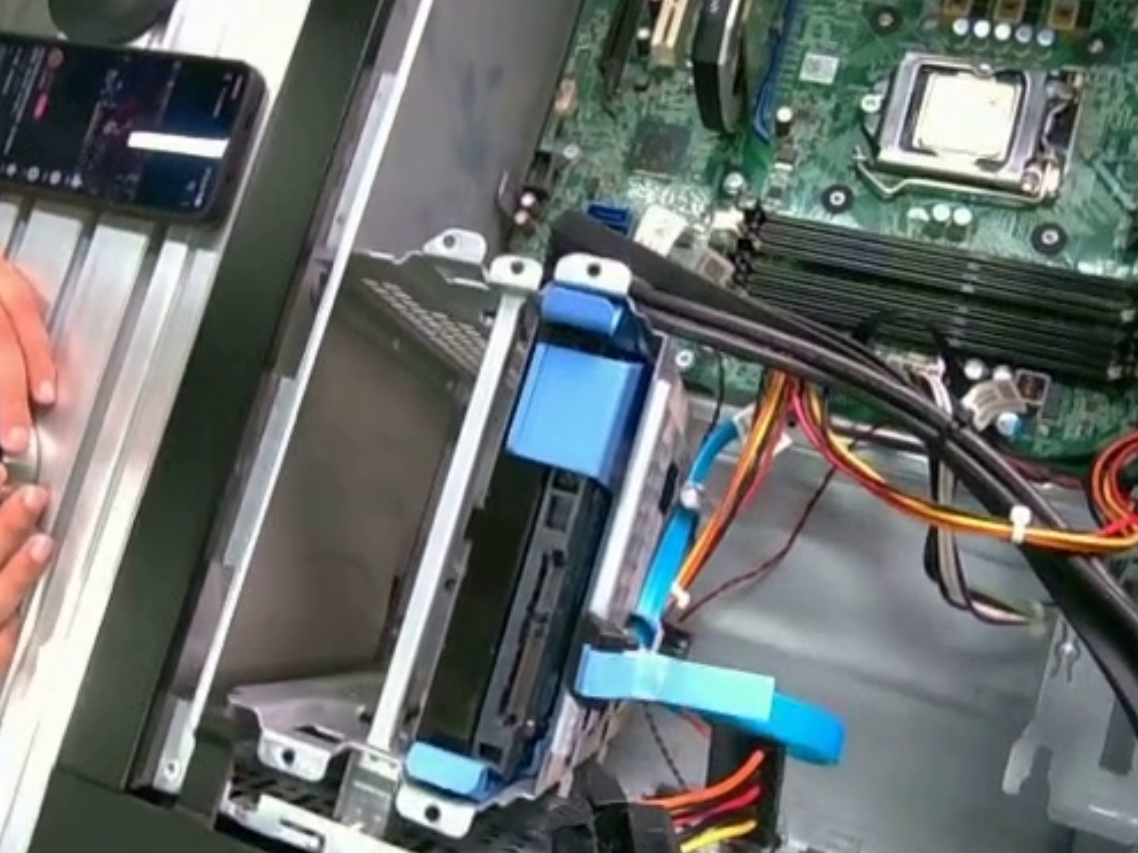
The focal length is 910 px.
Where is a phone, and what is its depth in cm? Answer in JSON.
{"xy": [136, 132], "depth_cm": 42.4}
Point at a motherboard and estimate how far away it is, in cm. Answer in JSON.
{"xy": [925, 127], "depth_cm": 33.5}
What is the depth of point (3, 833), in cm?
39.1
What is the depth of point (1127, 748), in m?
0.255
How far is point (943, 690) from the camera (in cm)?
32.3
